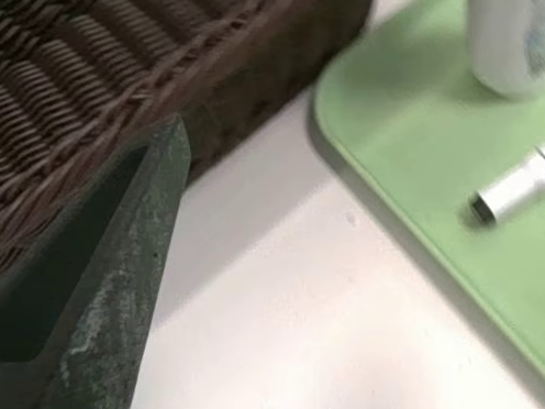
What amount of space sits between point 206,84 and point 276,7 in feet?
0.12

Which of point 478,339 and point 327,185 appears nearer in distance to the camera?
point 478,339

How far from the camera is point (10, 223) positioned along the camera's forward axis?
0.841 feet

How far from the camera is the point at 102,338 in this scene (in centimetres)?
8.9

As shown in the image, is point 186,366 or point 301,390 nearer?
point 301,390

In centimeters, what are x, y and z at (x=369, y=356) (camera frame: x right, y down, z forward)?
(4.1, 6.2, 29.2)

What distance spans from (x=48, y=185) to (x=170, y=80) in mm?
54

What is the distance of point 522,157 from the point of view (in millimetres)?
298

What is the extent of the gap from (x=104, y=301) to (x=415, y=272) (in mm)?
225

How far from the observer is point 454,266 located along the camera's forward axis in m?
0.29

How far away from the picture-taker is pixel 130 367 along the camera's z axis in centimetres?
9.9

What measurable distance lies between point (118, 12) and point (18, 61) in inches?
2.42

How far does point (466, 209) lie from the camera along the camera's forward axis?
299 millimetres

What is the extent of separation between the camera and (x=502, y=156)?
30.1 centimetres

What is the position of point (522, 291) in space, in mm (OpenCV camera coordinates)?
(101, 36, 276)

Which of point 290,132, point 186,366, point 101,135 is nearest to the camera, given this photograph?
point 101,135

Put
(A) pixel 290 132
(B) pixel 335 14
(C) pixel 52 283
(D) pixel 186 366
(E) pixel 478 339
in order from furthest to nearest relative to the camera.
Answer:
(A) pixel 290 132 → (D) pixel 186 366 → (B) pixel 335 14 → (E) pixel 478 339 → (C) pixel 52 283

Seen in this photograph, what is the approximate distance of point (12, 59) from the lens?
0.41m

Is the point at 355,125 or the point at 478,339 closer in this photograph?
the point at 478,339

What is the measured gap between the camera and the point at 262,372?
307 mm

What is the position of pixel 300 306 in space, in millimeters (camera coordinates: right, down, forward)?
(13, 44, 312)

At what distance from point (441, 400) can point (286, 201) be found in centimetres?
11.5

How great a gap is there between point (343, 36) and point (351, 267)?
0.347ft
